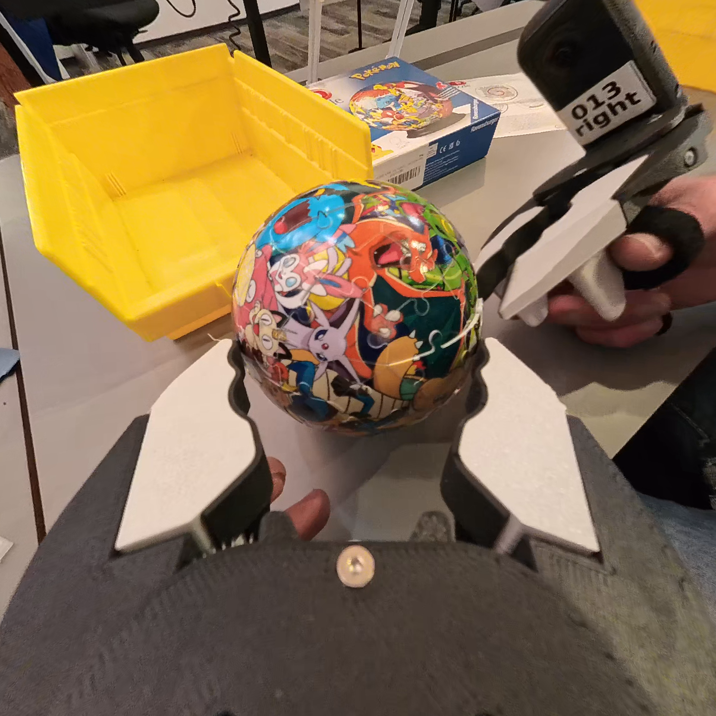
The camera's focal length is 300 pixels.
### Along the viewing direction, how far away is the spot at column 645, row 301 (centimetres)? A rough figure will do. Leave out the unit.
18

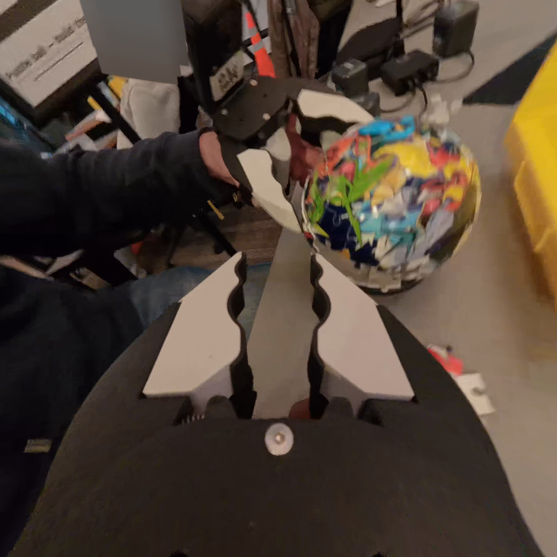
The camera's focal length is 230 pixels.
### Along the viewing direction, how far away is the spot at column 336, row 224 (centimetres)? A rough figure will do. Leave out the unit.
16

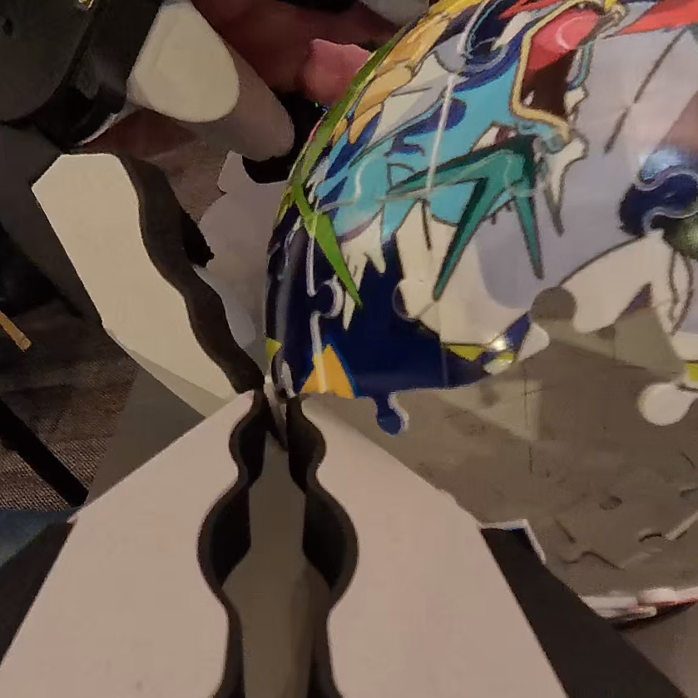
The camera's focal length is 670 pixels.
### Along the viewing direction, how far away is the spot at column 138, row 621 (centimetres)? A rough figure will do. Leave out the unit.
7

